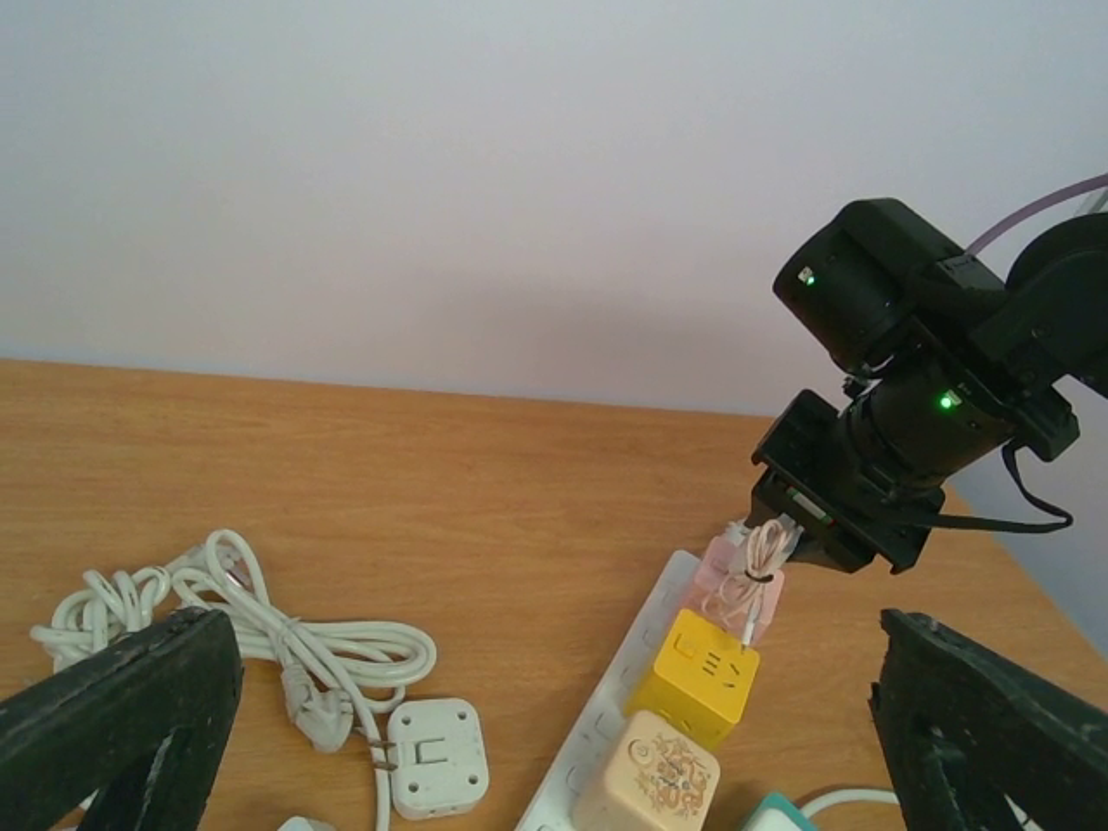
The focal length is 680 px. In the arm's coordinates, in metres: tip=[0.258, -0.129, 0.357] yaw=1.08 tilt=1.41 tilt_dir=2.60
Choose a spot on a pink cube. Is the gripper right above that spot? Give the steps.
Pink cube: at (731, 598)
Where the gripper would land: below the picture
Gap right in the picture ~ 0.199 m
Gap up in the picture ~ 0.245 m
Picture right, in the arm's axes = (cos(yaw), sin(yaw)) = (cos(1.08), sin(1.08)) = (0.471, 0.882)
Picture up, in the arm's axes = (-sin(yaw), cos(yaw)) = (-0.882, 0.471)
Move = gap right * picture right + gap up * picture up = 0.199 * (0.471, 0.882) + 0.245 * (-0.882, 0.471) = (-0.122, 0.291) m
Goal = tip + move = (0.258, -0.129) + (-0.122, 0.291) = (0.136, 0.162) m
Length of the move = sqrt((-0.122)**2 + 0.291**2) = 0.316 m
Lined up (within 0.02 m)? 0.316 >= 0.02, so no
